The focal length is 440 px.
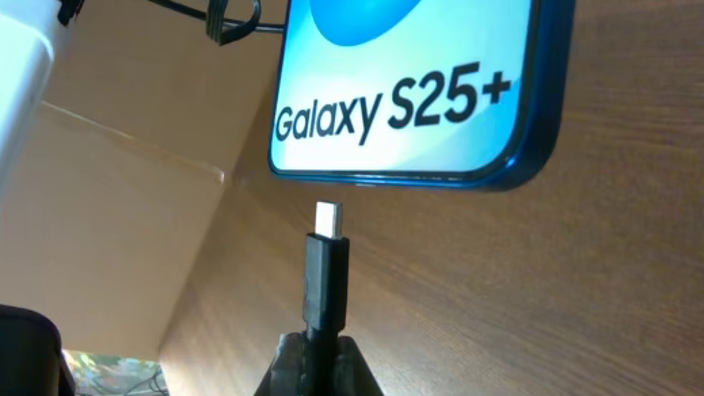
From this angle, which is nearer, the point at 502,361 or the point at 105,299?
the point at 502,361

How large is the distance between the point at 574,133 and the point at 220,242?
2.044ft

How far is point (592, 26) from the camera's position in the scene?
1.177 ft

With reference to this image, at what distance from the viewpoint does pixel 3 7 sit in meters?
0.167

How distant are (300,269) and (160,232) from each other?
0.397 m

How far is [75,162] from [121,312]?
298mm

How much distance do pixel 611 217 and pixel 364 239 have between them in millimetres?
247

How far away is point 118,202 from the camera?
0.774 m

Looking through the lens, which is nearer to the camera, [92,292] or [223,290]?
[223,290]

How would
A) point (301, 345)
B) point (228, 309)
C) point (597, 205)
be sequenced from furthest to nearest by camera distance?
point (228, 309) → point (597, 205) → point (301, 345)

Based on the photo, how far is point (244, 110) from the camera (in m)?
0.850

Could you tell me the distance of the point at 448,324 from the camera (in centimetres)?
36.5

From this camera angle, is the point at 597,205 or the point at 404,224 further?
the point at 404,224

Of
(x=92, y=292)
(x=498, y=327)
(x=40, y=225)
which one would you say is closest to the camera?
(x=498, y=327)

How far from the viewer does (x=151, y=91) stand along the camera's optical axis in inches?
29.84

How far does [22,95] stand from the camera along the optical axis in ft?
0.592

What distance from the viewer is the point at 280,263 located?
603 mm

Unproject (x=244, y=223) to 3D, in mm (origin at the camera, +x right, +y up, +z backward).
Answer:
(-181, -42, -735)

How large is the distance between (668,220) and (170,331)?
819 mm

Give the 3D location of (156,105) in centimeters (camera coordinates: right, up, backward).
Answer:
(-35.0, 16.6, -76.7)

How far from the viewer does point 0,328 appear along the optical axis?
9.53 inches

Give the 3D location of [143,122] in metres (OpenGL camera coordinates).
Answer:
(-0.373, 0.134, -0.763)

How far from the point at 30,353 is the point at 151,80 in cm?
61.6
